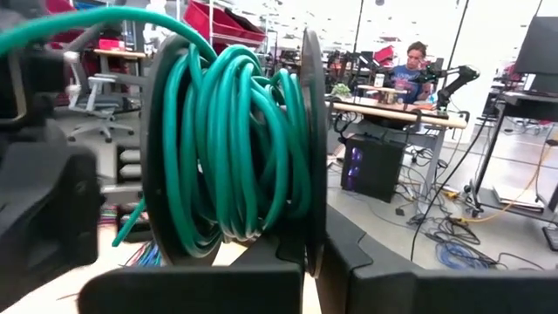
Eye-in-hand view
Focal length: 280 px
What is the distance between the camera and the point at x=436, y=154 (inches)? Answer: It's 92.0 inches away.
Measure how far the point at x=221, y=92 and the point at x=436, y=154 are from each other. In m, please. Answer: Close to 2.610 metres.
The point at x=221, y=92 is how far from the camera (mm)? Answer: 83 millimetres.
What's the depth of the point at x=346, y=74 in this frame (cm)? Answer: 257.5 centimetres or so.
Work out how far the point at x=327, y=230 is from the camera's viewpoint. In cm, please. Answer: Close to 7.6 centimetres.
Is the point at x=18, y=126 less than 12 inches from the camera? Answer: yep
